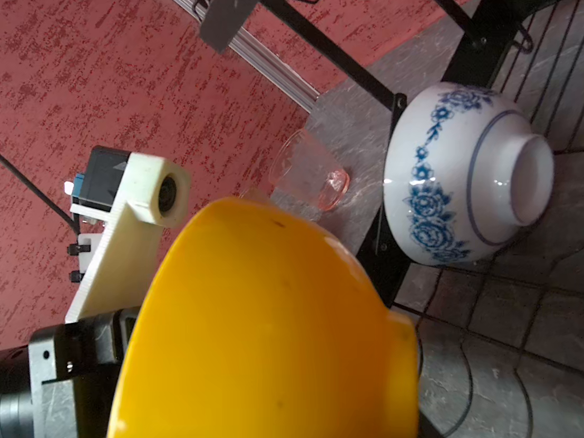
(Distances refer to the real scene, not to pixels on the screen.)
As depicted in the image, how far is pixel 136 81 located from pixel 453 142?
0.66m

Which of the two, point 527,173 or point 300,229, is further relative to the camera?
point 527,173

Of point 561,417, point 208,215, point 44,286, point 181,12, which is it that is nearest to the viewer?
point 208,215

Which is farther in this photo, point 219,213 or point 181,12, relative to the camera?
point 181,12

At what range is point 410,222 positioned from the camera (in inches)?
8.82

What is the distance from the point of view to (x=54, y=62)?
24.30 inches

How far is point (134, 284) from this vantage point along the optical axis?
179mm

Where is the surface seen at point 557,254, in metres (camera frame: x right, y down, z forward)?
(0.154, 0.020, 0.220)

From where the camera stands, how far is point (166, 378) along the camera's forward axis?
2.67 inches

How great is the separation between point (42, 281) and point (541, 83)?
0.73m

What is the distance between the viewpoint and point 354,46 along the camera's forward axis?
683 mm

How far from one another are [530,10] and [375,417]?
0.39 meters

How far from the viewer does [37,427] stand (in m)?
0.12

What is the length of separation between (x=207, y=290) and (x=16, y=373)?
0.505ft

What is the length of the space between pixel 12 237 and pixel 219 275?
0.69m

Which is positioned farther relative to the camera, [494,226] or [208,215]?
[494,226]

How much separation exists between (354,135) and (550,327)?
40.7 cm

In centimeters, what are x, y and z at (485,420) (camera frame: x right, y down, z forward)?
(11.2, 11.1, 21.6)

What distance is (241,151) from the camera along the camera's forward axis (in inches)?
30.89

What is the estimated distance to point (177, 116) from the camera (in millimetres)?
720

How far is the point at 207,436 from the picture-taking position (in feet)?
0.21

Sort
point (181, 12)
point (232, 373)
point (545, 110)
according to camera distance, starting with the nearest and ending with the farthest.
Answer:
point (232, 373) → point (545, 110) → point (181, 12)

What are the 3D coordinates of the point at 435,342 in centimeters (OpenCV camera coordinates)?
(10.0, 8.2, 25.9)
